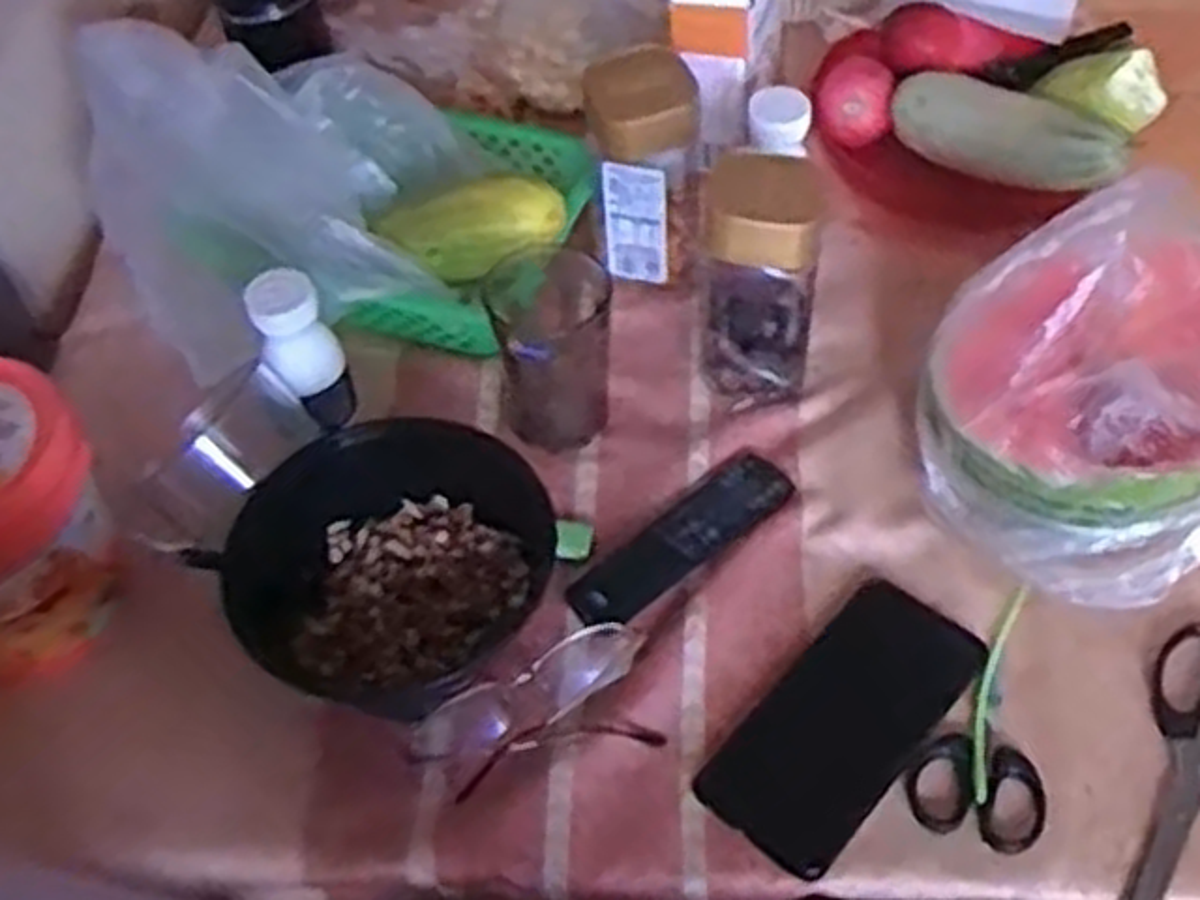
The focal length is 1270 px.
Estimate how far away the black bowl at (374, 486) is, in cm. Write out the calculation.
Edge pixels: (218, 570), (552, 570)
Real span across the line of sight ≈ 17.9 cm
Apparent span = 552 - 218 = 334 px
Depth = focal length · real span / apparent span = 1270 · 17.9 / 334 = 68.1 cm
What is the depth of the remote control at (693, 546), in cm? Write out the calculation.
Edge pixels: (576, 618), (776, 465)
Real span across the line of sight ≈ 14.2 cm
Apparent span = √((776 - 576)² + (618 - 465)²) = 252 px
Depth = focal length · real span / apparent span = 1270 · 14.2 / 252 = 71.6 cm
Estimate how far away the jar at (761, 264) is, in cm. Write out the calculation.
Edge pixels: (752, 149), (743, 410)
Real span across the line of sight ≈ 15.5 cm
Apparent span = √((752 - 743)² + (410 - 149)²) = 261 px
Depth = focal length · real span / apparent span = 1270 · 15.5 / 261 = 75.4 cm
